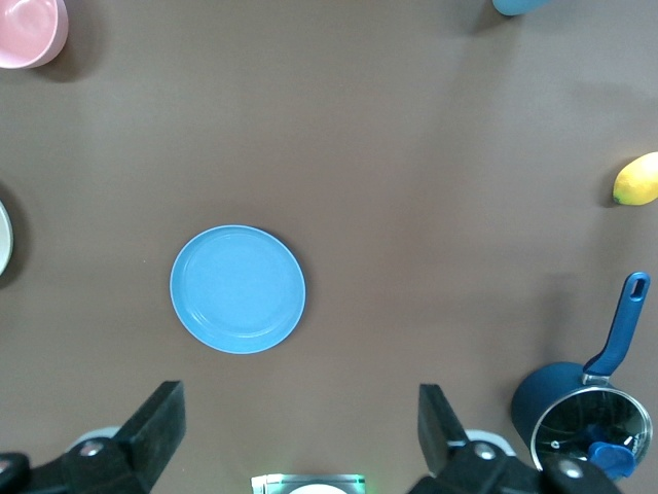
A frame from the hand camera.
the spot at pixel (x=424, y=50)/the spot at pixel (x=148, y=415) farther from lens: The spot at pixel (x=424, y=50)
the blue plate at (x=238, y=289) z distance from camera: 60.1 centimetres
estimated depth of the spot at pixel (x=124, y=243): 59.2 centimetres
the spot at pixel (x=246, y=412) depth value: 65.4 centimetres
